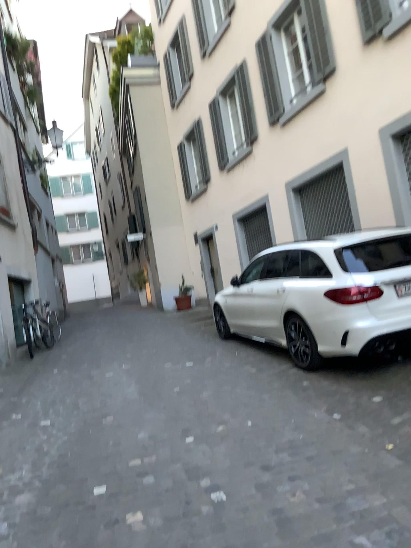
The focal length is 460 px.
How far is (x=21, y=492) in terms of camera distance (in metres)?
3.05

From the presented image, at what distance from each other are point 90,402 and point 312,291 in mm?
2692

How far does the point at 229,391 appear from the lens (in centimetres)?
479

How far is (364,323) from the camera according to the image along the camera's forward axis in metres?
4.25

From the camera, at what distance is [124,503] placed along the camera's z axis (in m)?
2.74

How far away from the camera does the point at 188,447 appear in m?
3.46

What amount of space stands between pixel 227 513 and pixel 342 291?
2580mm

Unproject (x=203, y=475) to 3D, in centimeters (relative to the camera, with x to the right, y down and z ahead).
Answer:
(-1, 135, 297)

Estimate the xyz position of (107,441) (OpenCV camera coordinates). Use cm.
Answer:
(-81, 143, 379)

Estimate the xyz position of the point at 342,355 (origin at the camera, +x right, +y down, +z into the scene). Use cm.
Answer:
(135, 86, 448)

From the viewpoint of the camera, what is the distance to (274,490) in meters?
2.67

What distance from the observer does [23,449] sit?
151 inches

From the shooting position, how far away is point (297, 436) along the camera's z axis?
3.43 meters

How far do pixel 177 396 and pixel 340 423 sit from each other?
187 centimetres

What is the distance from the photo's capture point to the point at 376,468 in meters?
2.79

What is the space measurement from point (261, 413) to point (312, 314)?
1.22m
